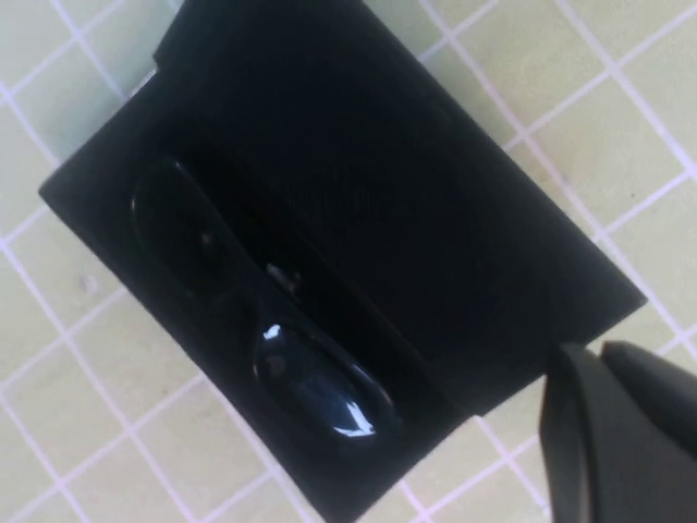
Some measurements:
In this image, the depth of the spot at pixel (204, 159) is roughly 24.1 centimetres.
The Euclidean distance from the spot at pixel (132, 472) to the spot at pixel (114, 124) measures 13.9 centimetres.
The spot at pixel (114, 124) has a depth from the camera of 24.8 centimetres.
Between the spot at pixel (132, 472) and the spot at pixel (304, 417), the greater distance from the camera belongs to the spot at pixel (132, 472).
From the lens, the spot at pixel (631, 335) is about 26.4 centimetres away.
